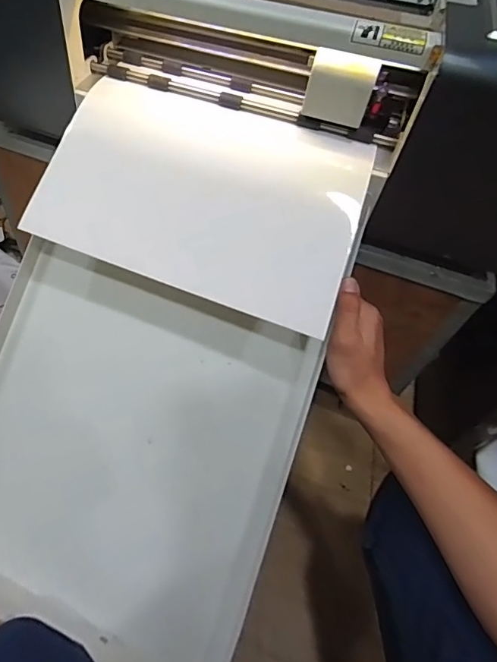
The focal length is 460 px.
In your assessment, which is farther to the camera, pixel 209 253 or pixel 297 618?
pixel 297 618

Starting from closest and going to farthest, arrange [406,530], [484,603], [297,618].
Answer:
[484,603], [406,530], [297,618]

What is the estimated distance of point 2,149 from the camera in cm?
58.2

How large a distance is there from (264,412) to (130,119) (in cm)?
34.5

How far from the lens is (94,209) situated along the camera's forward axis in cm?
45.5

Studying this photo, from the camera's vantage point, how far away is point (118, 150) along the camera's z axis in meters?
0.446

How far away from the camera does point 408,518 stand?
19.80 inches

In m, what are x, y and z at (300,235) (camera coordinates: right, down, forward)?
(0.049, -0.101, 0.452)

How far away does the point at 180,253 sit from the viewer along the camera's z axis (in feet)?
1.571

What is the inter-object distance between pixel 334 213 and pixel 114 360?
0.951 feet

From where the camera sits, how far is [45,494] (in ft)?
1.779

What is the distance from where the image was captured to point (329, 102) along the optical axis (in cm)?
42.4

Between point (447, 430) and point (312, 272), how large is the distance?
516mm

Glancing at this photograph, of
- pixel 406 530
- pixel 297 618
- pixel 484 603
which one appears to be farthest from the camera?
pixel 297 618

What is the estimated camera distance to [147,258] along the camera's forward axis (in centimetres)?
47.7

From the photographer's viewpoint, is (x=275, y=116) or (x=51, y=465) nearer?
(x=275, y=116)

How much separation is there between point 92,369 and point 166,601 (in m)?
0.240

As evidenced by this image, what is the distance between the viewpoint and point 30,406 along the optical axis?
0.534m

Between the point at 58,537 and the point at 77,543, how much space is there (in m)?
0.023

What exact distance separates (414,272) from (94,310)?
0.366 m

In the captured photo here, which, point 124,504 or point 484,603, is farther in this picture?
point 124,504

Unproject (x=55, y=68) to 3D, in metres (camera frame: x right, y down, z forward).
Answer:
(-0.257, -0.347, 0.506)

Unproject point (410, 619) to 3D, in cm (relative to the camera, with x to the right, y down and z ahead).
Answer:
(12.7, 22.5, 49.0)
